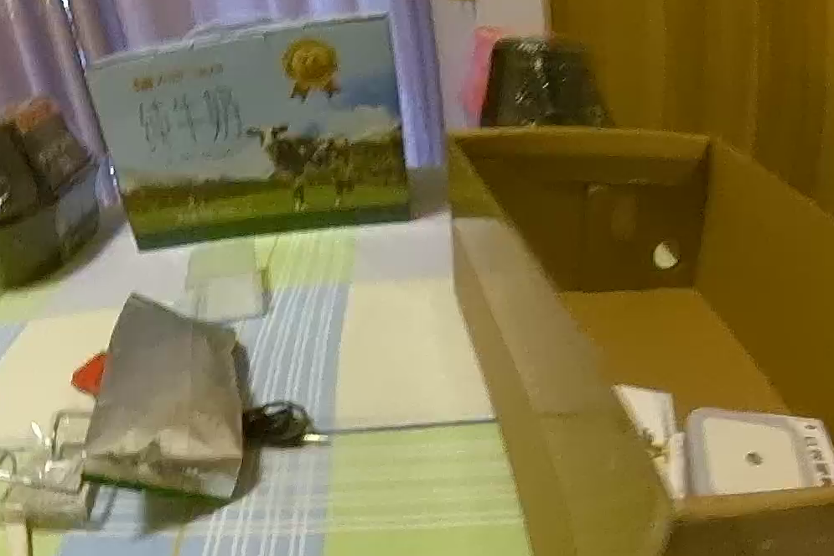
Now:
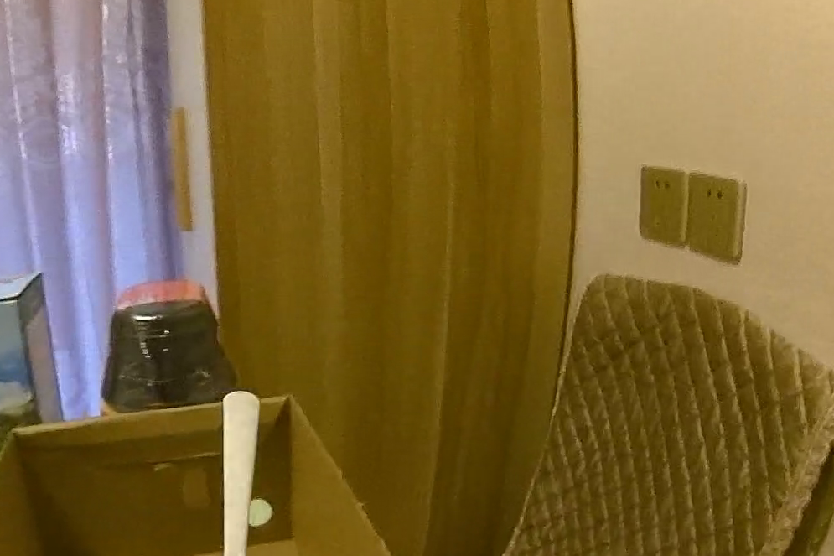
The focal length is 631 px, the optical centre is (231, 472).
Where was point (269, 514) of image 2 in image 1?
[675, 258]
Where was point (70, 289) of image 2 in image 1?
hidden
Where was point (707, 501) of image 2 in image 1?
out of view
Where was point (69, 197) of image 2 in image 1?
out of view
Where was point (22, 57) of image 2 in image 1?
out of view
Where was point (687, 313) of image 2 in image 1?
out of view
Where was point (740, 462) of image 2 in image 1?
out of view
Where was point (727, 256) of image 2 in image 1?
out of view
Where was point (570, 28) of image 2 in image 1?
out of view
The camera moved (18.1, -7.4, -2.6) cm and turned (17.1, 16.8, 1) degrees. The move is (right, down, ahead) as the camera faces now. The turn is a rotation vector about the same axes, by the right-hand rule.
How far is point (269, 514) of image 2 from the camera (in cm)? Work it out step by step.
Same point in image 1: (675, 258)
Lens distortion: too large to triangulate
Depth: about 50.6 cm
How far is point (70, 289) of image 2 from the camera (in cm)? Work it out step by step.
Same point in image 1: hidden, so can't triangulate
Depth: about 145.7 cm
